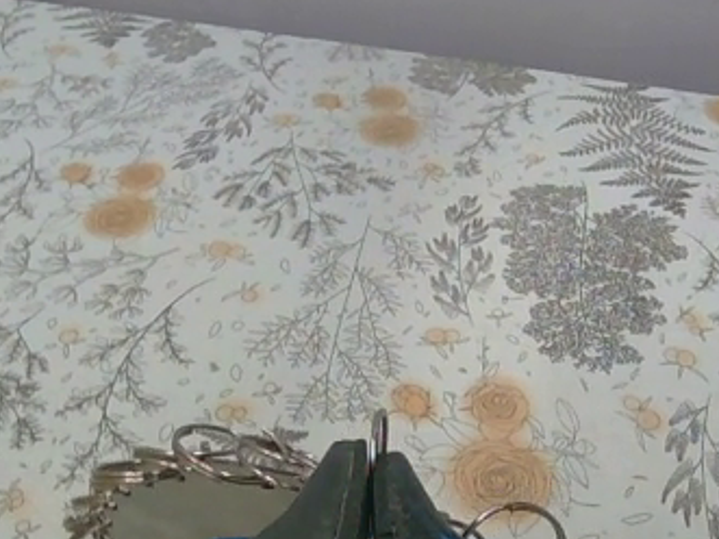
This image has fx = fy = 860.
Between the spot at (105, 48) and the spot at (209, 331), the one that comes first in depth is the spot at (209, 331).
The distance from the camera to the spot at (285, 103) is fifty-nine centimetres.
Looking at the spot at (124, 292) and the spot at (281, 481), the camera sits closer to the spot at (281, 481).
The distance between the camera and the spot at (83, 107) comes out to fifty-eight centimetres.
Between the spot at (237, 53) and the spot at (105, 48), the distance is ten centimetres.
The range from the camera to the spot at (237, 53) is sixty-five centimetres.
